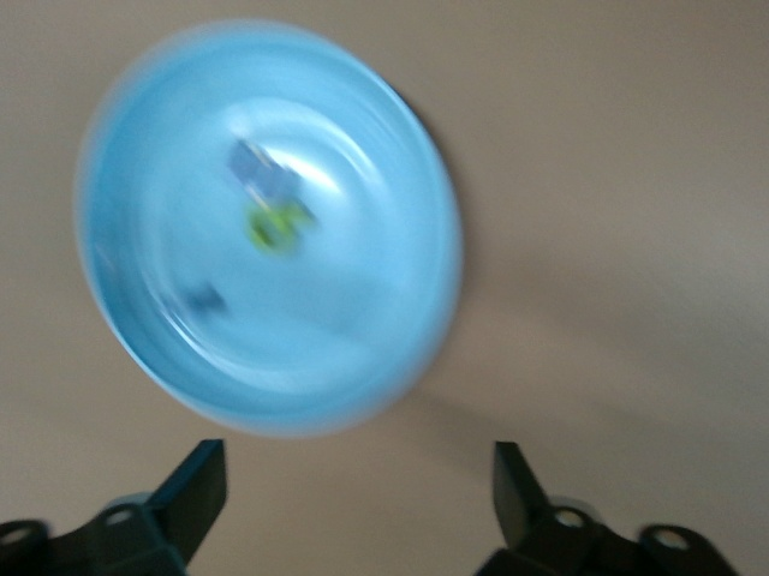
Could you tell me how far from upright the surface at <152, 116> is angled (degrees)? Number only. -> 65
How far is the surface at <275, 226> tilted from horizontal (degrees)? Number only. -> 5
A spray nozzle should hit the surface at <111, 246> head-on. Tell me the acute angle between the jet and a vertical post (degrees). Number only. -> 32
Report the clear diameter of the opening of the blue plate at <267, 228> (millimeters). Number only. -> 190
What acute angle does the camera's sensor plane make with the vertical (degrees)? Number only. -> 75
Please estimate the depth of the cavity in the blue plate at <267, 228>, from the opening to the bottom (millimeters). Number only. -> 17
